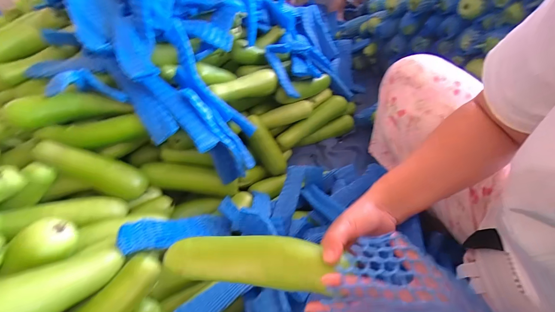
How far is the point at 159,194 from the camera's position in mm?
615

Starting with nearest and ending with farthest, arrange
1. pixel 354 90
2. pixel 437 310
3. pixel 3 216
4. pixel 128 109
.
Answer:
1. pixel 437 310
2. pixel 3 216
3. pixel 128 109
4. pixel 354 90

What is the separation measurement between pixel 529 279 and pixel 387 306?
0.435ft

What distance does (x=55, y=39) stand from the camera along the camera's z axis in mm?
656

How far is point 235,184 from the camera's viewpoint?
678 mm

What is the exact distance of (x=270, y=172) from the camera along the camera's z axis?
0.77 metres

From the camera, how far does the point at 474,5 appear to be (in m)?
0.70

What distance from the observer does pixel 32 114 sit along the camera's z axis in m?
0.51

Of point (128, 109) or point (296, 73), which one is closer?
point (128, 109)

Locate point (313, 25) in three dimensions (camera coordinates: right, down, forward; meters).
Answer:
(0.132, -0.480, 0.988)

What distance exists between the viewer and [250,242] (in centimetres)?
34.0

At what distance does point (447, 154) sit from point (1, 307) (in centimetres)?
55.4

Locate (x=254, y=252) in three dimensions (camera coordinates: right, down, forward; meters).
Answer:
(-0.028, 0.120, 0.331)

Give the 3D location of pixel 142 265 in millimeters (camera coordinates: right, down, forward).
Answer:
(-202, 164, 399)

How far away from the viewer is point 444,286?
0.862ft

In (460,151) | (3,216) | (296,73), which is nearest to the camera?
(460,151)

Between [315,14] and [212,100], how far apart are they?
66.8cm

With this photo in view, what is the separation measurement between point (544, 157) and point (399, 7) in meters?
0.86

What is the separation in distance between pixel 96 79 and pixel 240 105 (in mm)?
359

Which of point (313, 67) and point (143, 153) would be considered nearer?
point (143, 153)

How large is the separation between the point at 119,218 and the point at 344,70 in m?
0.90

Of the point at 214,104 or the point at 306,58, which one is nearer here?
the point at 214,104

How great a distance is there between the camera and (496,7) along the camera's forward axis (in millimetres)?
669
